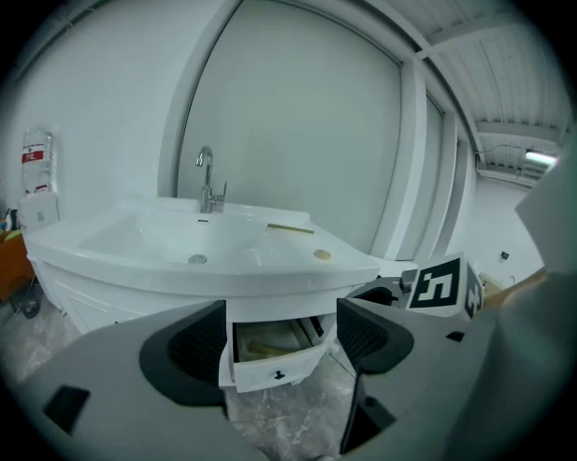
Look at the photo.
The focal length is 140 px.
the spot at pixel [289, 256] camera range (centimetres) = 38
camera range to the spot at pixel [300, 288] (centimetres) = 25
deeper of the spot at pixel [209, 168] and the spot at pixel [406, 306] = spot at pixel [209, 168]
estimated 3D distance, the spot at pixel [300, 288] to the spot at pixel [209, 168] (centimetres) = 53
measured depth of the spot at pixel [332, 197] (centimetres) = 90
